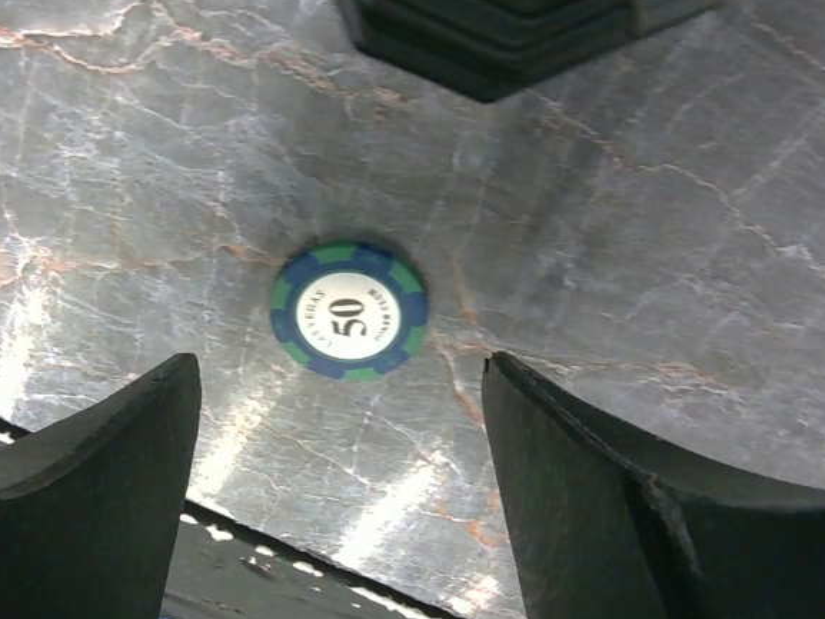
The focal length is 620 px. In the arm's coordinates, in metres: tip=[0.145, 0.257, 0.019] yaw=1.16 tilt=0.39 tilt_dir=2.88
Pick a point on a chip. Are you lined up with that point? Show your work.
Chip: at (348, 299)
Spot straight below the gripper: (344, 337)
Error right in the picture ~ 0.001 m
Error up in the picture ~ 0.011 m
Picture right, in the arm's axes = (cos(yaw), sin(yaw)) = (cos(1.16), sin(1.16)) = (0.399, 0.917)
Picture up, in the arm's axes = (-sin(yaw), cos(yaw)) = (-0.917, 0.399)
Move = error right * picture right + error up * picture up = 0.001 * (0.399, 0.917) + 0.011 * (-0.917, 0.399) = (-0.010, 0.005) m
Target = tip + move = (0.145, 0.257) + (-0.010, 0.005) = (0.135, 0.262) m
Distance to move = sqrt((-0.010)**2 + 0.005**2) = 0.011 m
Lined up (within 0.02 m)? 0.011 < 0.02, so yes
